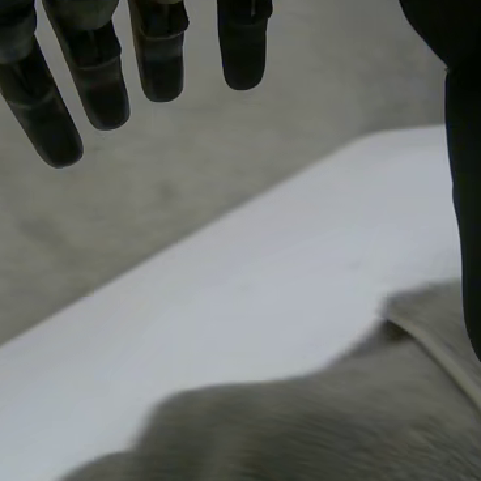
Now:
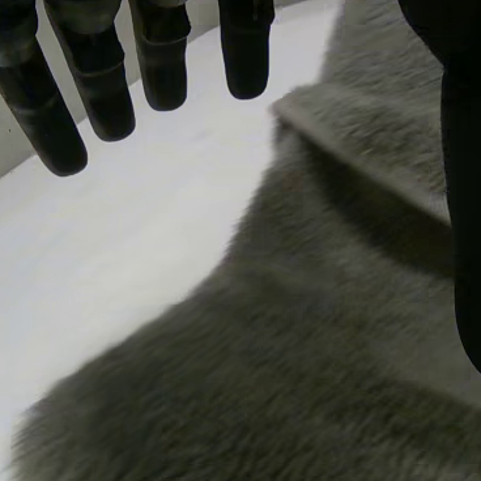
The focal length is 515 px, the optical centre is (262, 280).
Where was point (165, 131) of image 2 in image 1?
[324, 244]
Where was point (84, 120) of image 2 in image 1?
[244, 208]
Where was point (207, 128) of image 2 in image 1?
[367, 254]
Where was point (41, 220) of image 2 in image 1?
[202, 310]
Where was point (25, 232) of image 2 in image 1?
[187, 319]
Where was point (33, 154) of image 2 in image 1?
[194, 232]
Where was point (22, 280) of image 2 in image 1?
[185, 374]
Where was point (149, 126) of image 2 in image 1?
[308, 233]
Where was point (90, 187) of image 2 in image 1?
[250, 288]
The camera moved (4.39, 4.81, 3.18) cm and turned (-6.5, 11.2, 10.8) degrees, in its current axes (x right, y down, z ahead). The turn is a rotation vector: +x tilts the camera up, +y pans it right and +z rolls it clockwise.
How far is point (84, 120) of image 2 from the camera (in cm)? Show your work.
Match in image 1: (244, 208)
Lens distortion: small
Corrected for the turn = (244, 208) rotated by (6.5, -11.2, -10.8) degrees = (120, 159)
Disparity in y = 159 - 120 = 39 px
Pixels from centre = 159 - 280 = -121 px
Depth = (focal length * move down - pixels from centre * move ahead) / disparity = (515 * 4.81 - (-121) * 3.18) / 39 = (2477.15 - (-384.78)) / 39 = 2861.93 / 39 = 73.4 cm
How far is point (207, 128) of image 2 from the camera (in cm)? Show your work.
Match in image 1: (367, 254)
Lens distortion: small
Corrected for the turn = (367, 254) rotated by (6.5, -11.2, -10.8) degrees = (254, 186)
Disparity in y = 186 - 128 = 58 px
Pixels from centre = 186 - 280 = -94 px
Depth = (focal length * move down - pixels from centre * move ahead) / disparity = (515 * 4.81 - (-94) * 3.18) / 58 = (2477.15 - (-298.92)) / 58 = 2776.07 / 58 = 47.9 cm
